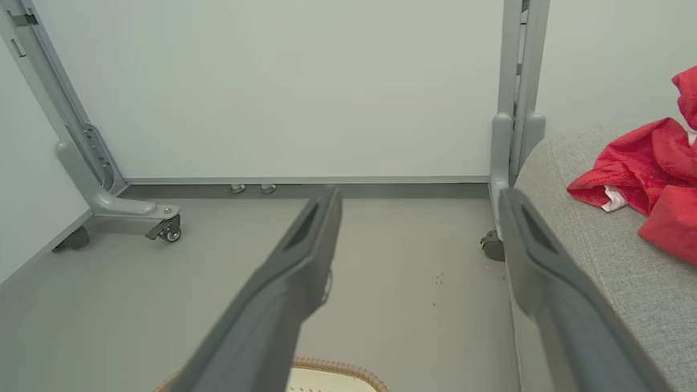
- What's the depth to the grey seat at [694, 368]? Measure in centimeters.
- 23.0 cm or so.
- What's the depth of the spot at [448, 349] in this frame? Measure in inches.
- Somewhere near 25.2 in.
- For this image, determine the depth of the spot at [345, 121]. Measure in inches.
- Roughly 34.1 in.
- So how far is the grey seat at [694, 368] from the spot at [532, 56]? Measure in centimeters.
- Roughly 61.4 cm.
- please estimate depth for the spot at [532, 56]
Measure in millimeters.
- 696 mm or so.
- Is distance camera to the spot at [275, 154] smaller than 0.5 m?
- No.
